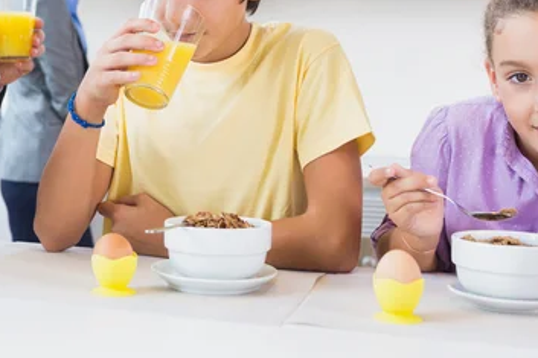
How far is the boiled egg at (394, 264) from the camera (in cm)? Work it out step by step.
Endpoints: (374, 274), (421, 273)
Actual span ~ 5.1 cm
Span in the image = sqrt((421 - 374)**2 + (274 - 273)**2) = 47 px
Focal length ~ 820 px
Distance from the camera = focal length * actual span / span in the image = 820 * 5.1 / 47 = 89.0 cm
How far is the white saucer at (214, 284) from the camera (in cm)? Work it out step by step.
Endpoints: (152, 268), (277, 274)
Actual span ~ 14.8 cm
Span in the image = sqrt((277 - 152)**2 + (274 - 268)**2) = 125 px
Distance from the camera = focal length * actual span / span in the image = 820 * 14.8 / 125 = 97.1 cm
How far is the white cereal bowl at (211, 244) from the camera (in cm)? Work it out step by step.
Endpoints: (164, 244), (271, 246)
Actual span ~ 12.5 cm
Span in the image = sqrt((271 - 164)**2 + (246 - 244)**2) = 107 px
Distance from the camera = focal length * actual span / span in the image = 820 * 12.5 / 107 = 95.8 cm
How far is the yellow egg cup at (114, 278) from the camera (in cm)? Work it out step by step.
Endpoints: (91, 265), (137, 265)
Actual span ~ 5.4 cm
Span in the image = 137 - 91 = 46 px
Distance from the camera = focal length * actual span / span in the image = 820 * 5.4 / 46 = 96.3 cm
